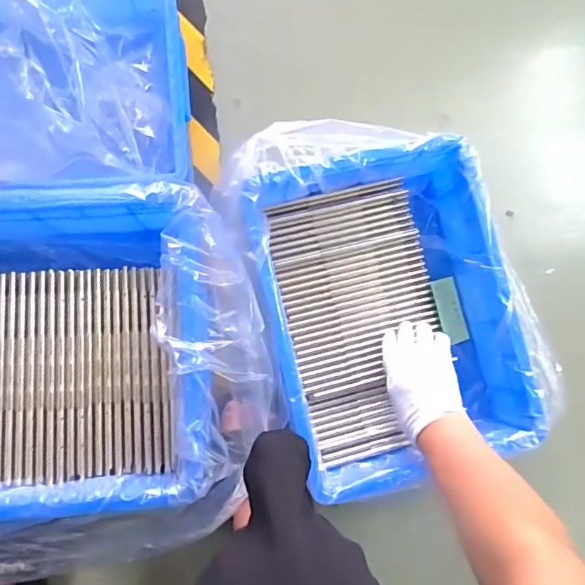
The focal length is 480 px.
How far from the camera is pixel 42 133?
0.585 metres

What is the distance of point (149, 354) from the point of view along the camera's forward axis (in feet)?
1.656

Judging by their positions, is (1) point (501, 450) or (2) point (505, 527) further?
(1) point (501, 450)

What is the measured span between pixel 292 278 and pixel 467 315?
0.844 ft

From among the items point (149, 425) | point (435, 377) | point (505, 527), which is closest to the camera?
point (505, 527)

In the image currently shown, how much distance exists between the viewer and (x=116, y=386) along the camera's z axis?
0.499 metres

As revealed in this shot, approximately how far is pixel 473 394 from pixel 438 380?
158mm

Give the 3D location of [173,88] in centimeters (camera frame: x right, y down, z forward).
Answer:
(-14.9, -25.6, 59.9)

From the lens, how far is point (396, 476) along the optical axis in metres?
0.562

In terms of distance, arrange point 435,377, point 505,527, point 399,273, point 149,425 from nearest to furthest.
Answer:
point 505,527
point 149,425
point 435,377
point 399,273

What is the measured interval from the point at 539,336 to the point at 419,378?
0.599 ft

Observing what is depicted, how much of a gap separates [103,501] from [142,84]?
0.495 m

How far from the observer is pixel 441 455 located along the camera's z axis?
48.7 centimetres

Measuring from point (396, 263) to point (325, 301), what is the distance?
11.7 centimetres

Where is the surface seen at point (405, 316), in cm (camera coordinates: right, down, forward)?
(15.7, 3.4, 66.4)

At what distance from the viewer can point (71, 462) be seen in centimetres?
48.8

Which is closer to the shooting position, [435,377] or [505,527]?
[505,527]

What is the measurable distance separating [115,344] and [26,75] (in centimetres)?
34.2

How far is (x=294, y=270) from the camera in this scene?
25.55 inches

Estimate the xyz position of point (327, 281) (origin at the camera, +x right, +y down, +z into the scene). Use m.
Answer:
(0.048, -0.015, 0.662)

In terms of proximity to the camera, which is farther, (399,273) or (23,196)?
(399,273)

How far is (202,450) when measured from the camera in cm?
45.3

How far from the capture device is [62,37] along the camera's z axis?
0.557 m
